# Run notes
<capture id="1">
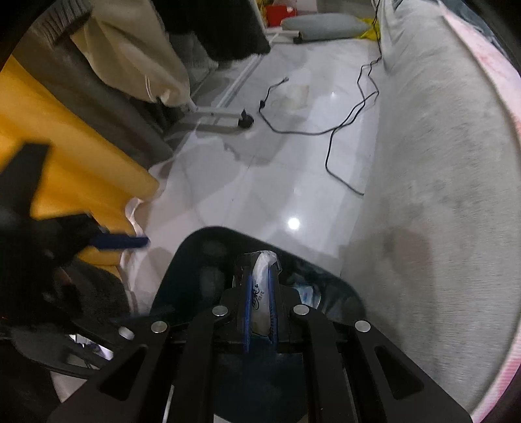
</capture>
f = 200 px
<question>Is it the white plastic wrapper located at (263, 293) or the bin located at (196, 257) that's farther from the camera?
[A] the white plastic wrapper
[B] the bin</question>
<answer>[B]</answer>
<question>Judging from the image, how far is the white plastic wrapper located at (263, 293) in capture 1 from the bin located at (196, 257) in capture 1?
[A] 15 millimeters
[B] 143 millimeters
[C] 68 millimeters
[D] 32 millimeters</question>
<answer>[B]</answer>
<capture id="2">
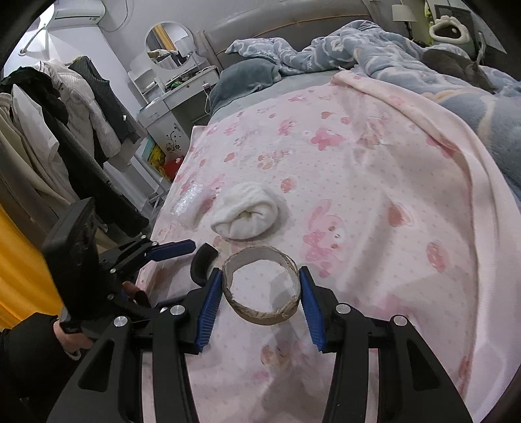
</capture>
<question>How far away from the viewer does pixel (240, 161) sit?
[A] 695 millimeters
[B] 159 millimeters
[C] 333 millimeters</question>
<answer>[C]</answer>
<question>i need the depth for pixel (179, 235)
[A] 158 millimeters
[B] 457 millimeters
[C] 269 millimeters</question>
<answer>[C]</answer>
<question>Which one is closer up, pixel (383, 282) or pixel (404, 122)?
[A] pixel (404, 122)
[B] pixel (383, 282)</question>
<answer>[B]</answer>
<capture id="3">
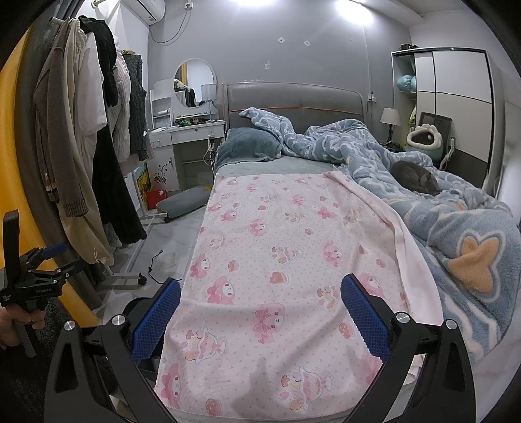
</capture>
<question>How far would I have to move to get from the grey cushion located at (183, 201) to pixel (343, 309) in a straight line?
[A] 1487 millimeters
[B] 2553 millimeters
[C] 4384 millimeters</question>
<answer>[A]</answer>
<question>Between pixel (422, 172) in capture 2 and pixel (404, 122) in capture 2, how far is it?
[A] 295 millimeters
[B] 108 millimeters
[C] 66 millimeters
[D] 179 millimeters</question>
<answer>[C]</answer>
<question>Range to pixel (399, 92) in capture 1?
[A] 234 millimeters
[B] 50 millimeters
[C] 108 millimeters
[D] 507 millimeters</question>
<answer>[A]</answer>
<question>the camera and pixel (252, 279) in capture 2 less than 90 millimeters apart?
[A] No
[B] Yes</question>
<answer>[A]</answer>
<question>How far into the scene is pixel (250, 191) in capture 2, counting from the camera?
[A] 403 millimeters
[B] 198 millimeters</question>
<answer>[B]</answer>
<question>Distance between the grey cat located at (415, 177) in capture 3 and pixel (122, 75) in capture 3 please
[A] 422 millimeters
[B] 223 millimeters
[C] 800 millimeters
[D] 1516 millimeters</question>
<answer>[D]</answer>
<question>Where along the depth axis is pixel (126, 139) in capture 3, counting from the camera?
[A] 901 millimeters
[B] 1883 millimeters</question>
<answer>[A]</answer>
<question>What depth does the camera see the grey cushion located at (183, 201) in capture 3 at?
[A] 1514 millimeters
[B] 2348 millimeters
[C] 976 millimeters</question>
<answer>[A]</answer>
